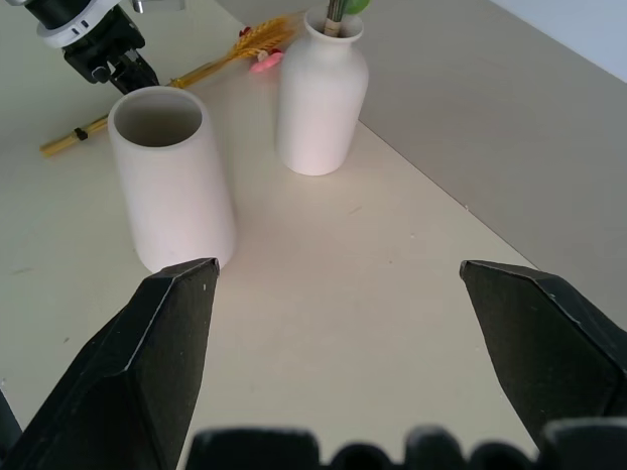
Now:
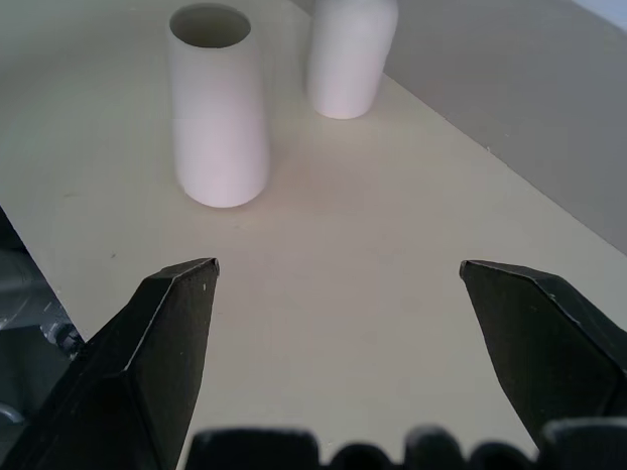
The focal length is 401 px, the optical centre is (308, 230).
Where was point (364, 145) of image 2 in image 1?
[337, 203]
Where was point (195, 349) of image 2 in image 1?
on the gripper
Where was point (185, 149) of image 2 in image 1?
[143, 234]
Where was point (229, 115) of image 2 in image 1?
[185, 207]
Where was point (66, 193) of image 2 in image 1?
[22, 271]
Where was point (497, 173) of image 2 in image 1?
[474, 228]
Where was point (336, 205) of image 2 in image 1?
[306, 273]
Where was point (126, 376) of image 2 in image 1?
on the gripper
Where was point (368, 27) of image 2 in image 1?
[336, 93]
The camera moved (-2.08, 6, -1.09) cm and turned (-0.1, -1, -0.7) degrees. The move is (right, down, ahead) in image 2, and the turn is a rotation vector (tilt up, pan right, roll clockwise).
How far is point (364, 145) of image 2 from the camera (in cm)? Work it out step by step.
Match in image 1: (337, 203)
Lens distortion: small
With the camera's turn undone = (337, 203) rotated by (0.1, 1, 0.7) degrees = (344, 203)
Shift in y = 203 - 145 = 58 px
Pixels from centre = 203 - 230 = -27 px
Depth = (focal length · move down - pixels from centre · move ahead) / shift = (401 · 6 - (-27) · (-1.09)) / 58 = (2406 - 29.43) / 58 = 2376.57 / 58 = 41.0 cm
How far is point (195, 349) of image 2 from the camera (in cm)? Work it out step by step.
Match in image 1: it moves with the camera, so can't triangulate
Estimated depth ≈ 8.6 cm
